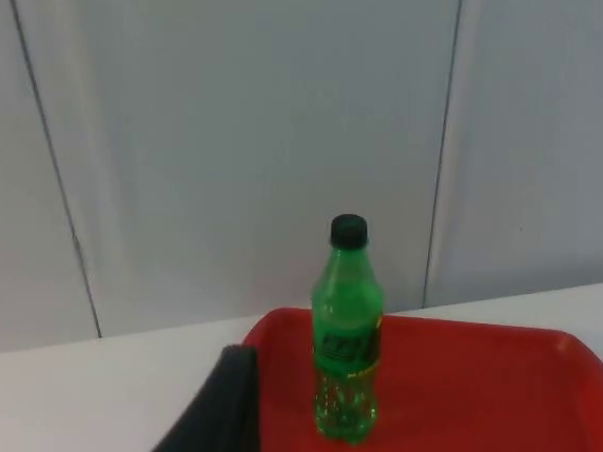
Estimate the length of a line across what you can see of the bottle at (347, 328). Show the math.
Real size ~ 5.6 cm
Endpoints: (313, 328), (380, 328)
Size in the image = 380 - 313 = 67 px
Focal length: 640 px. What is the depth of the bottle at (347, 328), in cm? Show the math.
Depth = focal length * real size / size in the image = 640 * 5.6 / 67 = 53.5 cm
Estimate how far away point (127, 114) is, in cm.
59.5
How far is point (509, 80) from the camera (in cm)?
65.2
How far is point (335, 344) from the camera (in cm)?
54.0
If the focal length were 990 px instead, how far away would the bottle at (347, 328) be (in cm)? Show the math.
Depth = focal length * real size / size in the image = 990 * 5.6 / 67 = 82.7 cm
